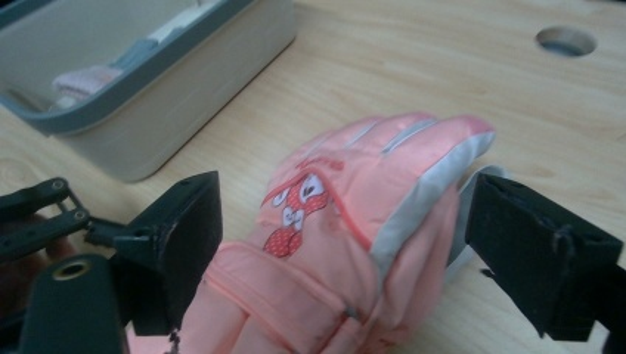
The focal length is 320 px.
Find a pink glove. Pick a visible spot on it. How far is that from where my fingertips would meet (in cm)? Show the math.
Where the fingertips would meet: pixel (337, 195), depth: about 11.2 cm
Pink glove: pixel (325, 286), depth: about 12.1 cm
Forward = object depth - fingertip depth = 12.1 - 11.2 = 0.9 cm
Right of the fingertips: about -0.4 cm
Down from the fingertips: about 3.5 cm
Straight-line distance = sqrt(forward^2 + right^2 + down^2) = sqrt(0.9^2 + (-0.4)^2 + 3.5^2) = 3.6 cm
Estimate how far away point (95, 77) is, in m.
0.281
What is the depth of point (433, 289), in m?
0.154
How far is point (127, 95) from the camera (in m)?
0.214
